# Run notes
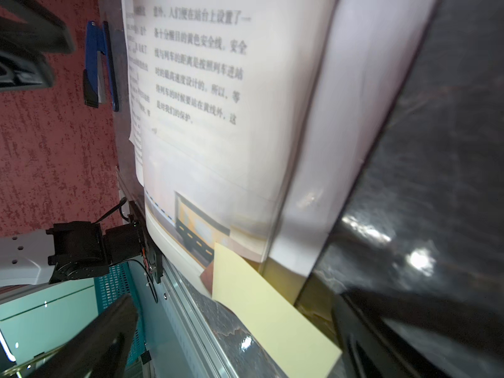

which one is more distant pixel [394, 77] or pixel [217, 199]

pixel [217, 199]

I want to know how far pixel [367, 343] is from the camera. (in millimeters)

about 77 mm

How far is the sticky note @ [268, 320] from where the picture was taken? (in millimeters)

about 133 mm

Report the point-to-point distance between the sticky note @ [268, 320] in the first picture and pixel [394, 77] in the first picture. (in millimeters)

about 130 mm

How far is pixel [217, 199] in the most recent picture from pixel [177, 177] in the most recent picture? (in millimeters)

about 39 mm

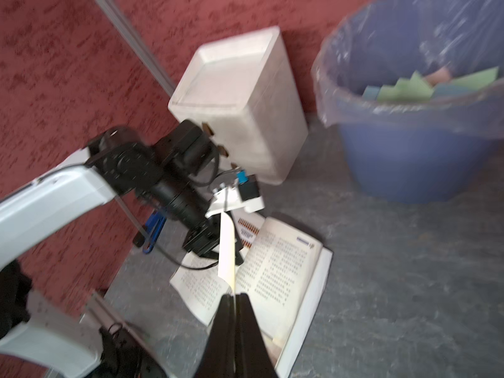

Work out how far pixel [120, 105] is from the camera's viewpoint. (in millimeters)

about 688 mm

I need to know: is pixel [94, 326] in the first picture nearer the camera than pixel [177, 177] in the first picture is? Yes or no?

yes

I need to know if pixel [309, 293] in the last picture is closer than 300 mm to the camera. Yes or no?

no

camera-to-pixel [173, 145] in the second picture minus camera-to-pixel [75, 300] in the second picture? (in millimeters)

about -330 mm

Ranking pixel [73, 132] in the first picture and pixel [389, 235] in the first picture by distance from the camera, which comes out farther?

pixel [73, 132] in the first picture

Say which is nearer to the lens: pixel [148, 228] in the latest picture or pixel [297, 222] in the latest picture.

pixel [297, 222] in the latest picture

